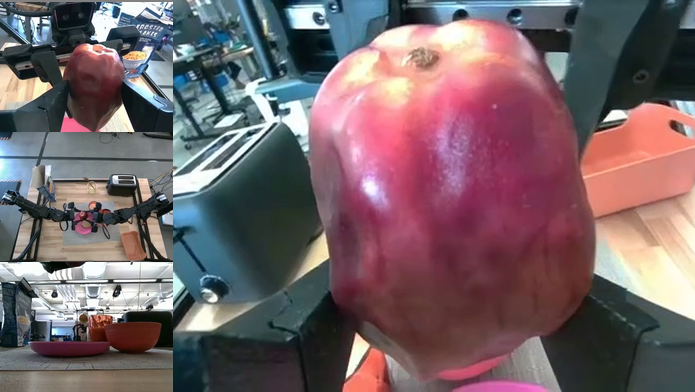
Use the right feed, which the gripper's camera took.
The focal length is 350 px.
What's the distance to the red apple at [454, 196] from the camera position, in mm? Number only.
61
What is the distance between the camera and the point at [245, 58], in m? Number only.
4.140
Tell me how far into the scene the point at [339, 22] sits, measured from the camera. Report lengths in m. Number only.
0.125
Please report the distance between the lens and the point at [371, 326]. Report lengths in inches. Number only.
2.9
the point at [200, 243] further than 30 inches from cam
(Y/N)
N.
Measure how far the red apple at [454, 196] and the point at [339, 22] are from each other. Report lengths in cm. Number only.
9.7
